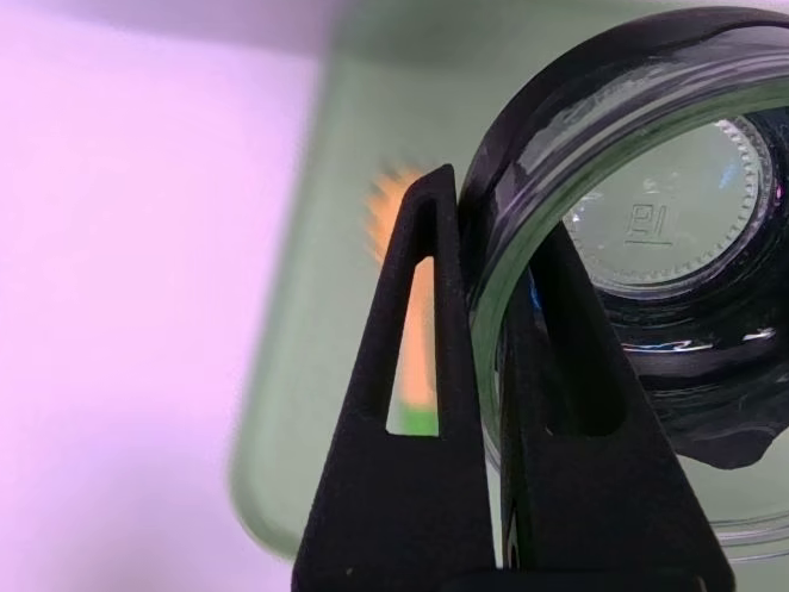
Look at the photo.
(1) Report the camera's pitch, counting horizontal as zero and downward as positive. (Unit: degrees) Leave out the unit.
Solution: 67
